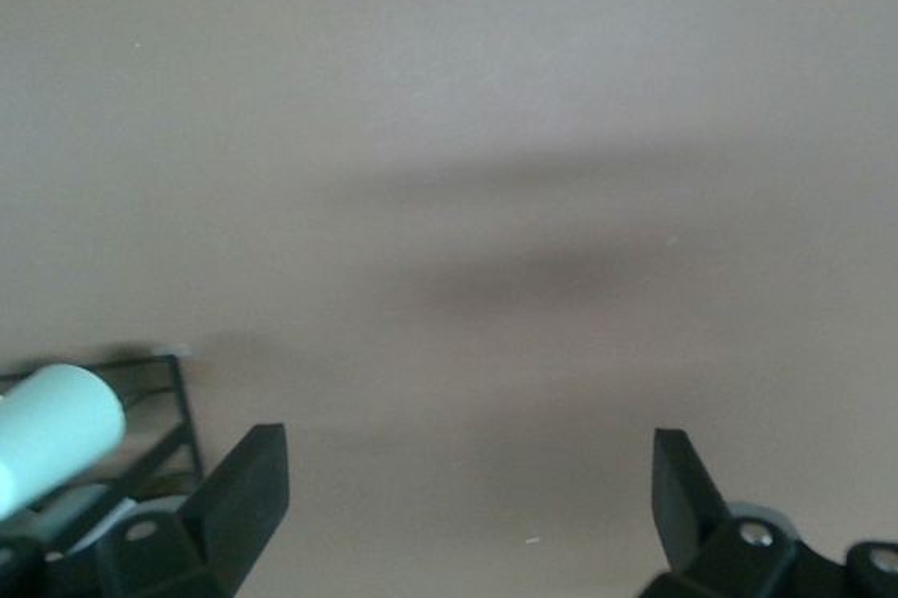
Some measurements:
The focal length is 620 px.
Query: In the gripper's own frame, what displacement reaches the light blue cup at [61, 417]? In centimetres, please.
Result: 29.0 centimetres to the left, 10.2 centimetres down, 23.7 centimetres forward
